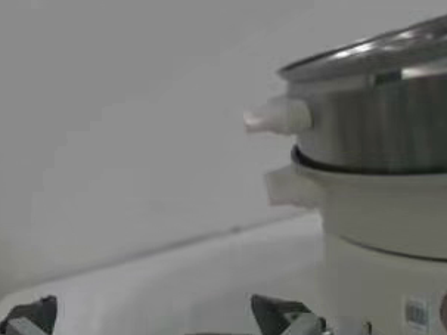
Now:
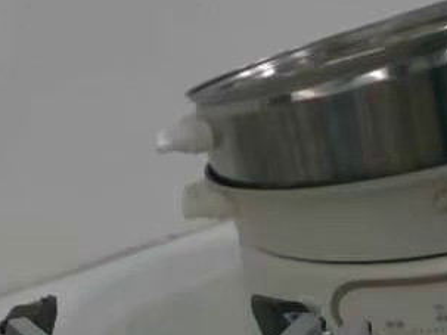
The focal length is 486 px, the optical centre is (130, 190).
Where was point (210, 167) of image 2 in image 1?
[298, 151]
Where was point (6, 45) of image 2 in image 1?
[77, 22]
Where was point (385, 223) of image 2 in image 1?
out of view
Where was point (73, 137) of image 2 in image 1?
[138, 121]
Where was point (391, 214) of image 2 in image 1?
out of view
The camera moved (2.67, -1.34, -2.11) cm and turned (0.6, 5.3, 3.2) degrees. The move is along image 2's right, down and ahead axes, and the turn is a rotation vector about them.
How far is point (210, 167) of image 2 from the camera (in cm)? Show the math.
In image 1: (298, 151)
Lens distortion: small
With the camera's turn undone = (298, 151) rotated by (-0.6, -5.3, -3.2) degrees = (247, 149)
Parallax in x = 247 - 210 = 37 px
Pixels from centre = 247 - 130 = 117 px
Depth = (focal length * move right - pixels from centre * move ahead) / parallax = (486 * 2.67 - 117 * (-2.11)) / 37 = (1297.62 - (-246.87)) / 37 = 1544.49 / 37 = 41.7 cm
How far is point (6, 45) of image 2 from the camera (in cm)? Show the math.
In image 1: (77, 22)
Lens distortion: small
With the camera's turn undone = (77, 22) rotated by (-0.6, -5.3, -3.2) degrees = (22, 30)
Parallax in x = 22 - 6 = 16 px
Pixels from centre = 22 - 130 = -108 px
Depth = (focal length * move right - pixels from centre * move ahead) / parallax = (486 * 2.67 - (-108) * (-2.11)) / 16 = (1297.62 - 227.88) / 16 = 1069.74 / 16 = 66.9 cm
